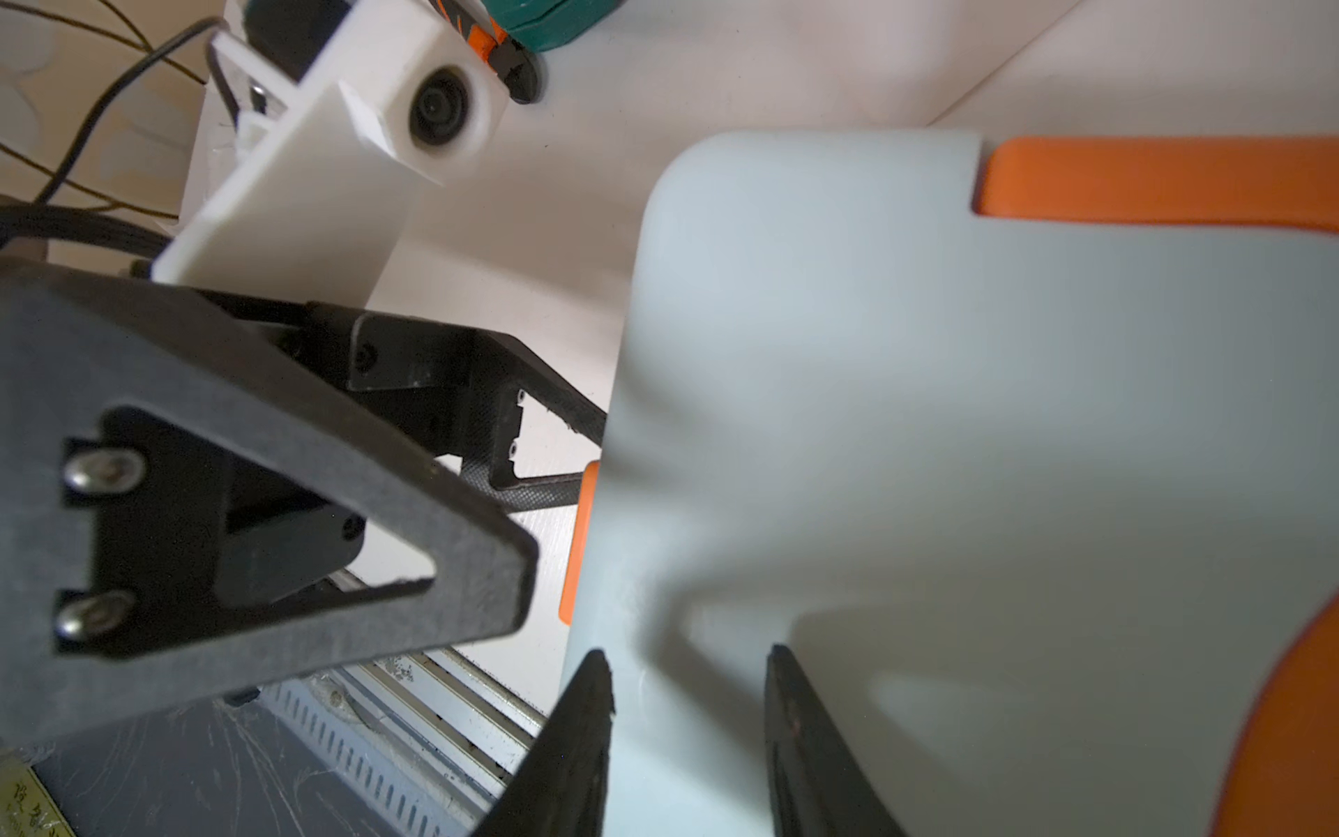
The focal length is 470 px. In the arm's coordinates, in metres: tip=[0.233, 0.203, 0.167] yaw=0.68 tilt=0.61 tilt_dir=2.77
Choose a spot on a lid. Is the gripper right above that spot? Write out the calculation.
Lid: pixel (942, 434)
Where the gripper would land: (697, 656)
Offset right in the picture ≈ 0.049 m
Offset up in the picture ≈ 0.046 m
Picture right, in the arm's axes = (cos(yaw), sin(yaw)) = (cos(0.68), sin(0.68)) = (0.778, 0.629)
Picture up, in the arm's axes = (-sin(yaw), cos(yaw)) = (-0.629, 0.778)
Move = offset right × picture right + offset up × picture up = 0.049 × (0.778, 0.629) + 0.046 × (-0.629, 0.778) = (0.009, 0.067) m
Goal = tip + move = (0.233, 0.203) + (0.009, 0.067) = (0.242, 0.270) m
Distance to move = √(0.009² + 0.067²) = 0.068 m
Lined up (within 0.02 m)? 0.068 ≥ 0.02, so no
